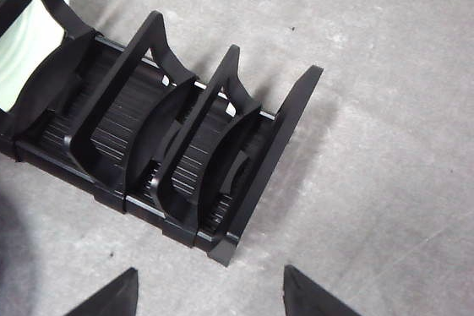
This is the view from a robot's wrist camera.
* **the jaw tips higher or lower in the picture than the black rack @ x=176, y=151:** lower
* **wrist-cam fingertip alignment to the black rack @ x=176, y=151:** 19 millimetres left / 17 millimetres up
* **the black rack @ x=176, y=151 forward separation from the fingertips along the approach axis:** 93 millimetres
